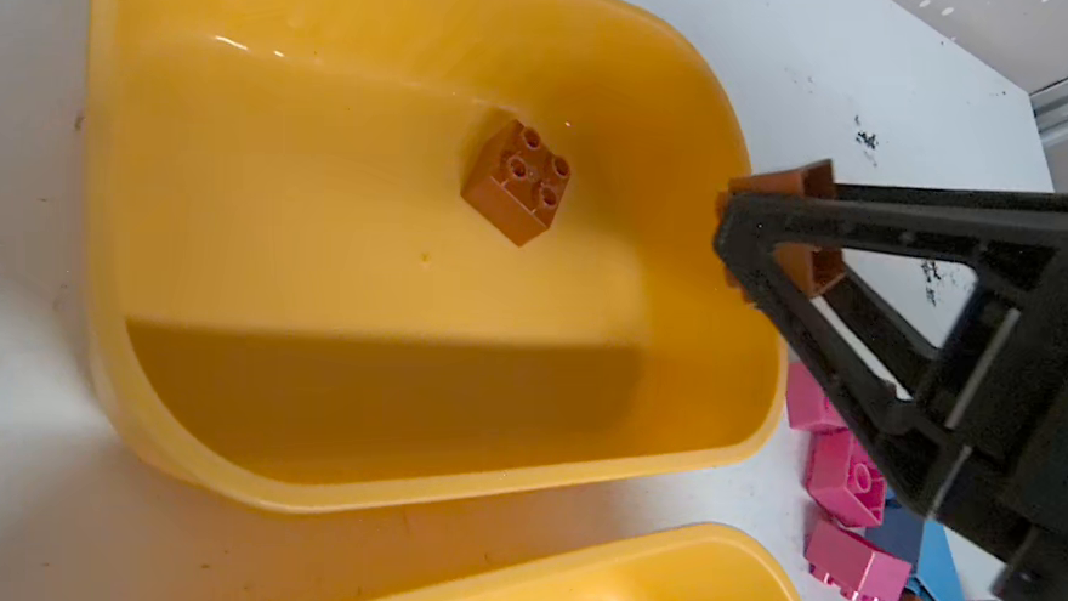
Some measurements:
If things can only be pushed leftward in the camera's view, which of the studded pink cube seen at (846, 485) or the small brown lego seen at (513, 186) should be pushed to widen the gap between them?
1: the small brown lego
2: the studded pink cube
1
Which way, right or left, should the view swing so the shot moves off the pink lego seen at (853, 565) and onto the small brown lego seen at (513, 186)?
1: right
2: left
2
